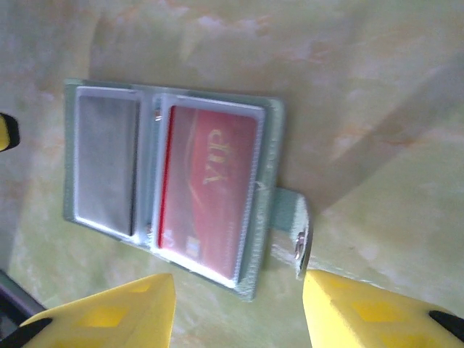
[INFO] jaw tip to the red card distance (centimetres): 6.5
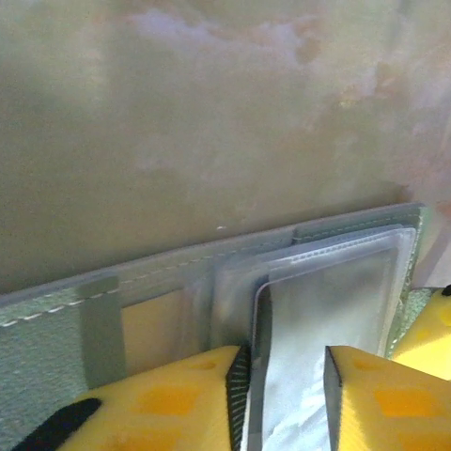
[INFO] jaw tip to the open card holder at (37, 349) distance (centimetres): 5.4
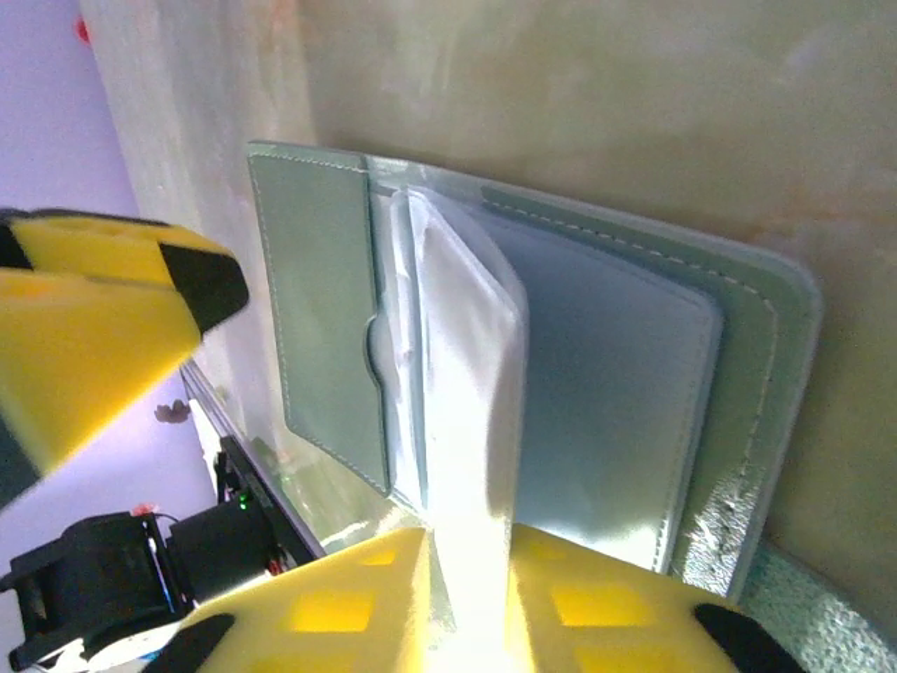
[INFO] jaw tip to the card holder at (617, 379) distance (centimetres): 3.9
